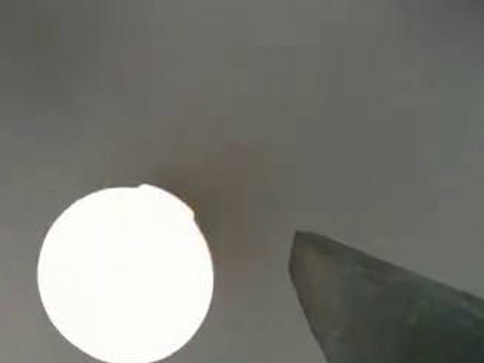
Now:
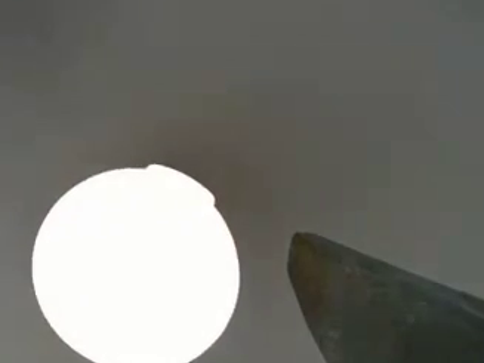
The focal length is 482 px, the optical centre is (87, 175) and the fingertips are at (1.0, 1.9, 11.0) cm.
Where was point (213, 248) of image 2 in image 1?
[190, 255]
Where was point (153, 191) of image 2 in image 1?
[142, 207]
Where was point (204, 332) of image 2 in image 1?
[184, 325]
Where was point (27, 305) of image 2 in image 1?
[31, 305]
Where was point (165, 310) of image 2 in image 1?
[144, 301]
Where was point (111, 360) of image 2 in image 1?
[104, 353]
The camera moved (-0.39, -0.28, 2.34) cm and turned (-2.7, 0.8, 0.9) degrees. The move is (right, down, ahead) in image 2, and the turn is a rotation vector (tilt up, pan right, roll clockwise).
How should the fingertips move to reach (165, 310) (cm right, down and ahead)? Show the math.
In image 1: (144, 301)
Lens distortion: small
Corrected for the turn = (144, 301) rotated by (2.7, -0.8, -0.9) degrees = (138, 276)
Shift in y = 276 - 310 = -34 px
Pixels from centre = 276 - 175 = 101 px
Depth = (focal length · move down - pixels from centre · move ahead) / shift = (482 · (-0.28) - 101 · 2.34) / (-34) = (-134.96 - 236.34) / (-34) = -371.3 / (-34) = 10.9 cm
Right of the camera = (x - centre x) · depth / focal length = (165 - 87) · 10.9 / 482 = 1.8 cm
Down from the camera = (y - centre y) · depth / focal length = (310 - 175) · 10.9 / 482 = 3.1 cm
Offset = (right, down, depth) - fingertips = (1.8, 3.1, 10.9) - (1.0, 1.9, 11.0) = (0.8, 1.2, -0.1) cm
If I closed now, would that point be between the fingertips? maybe
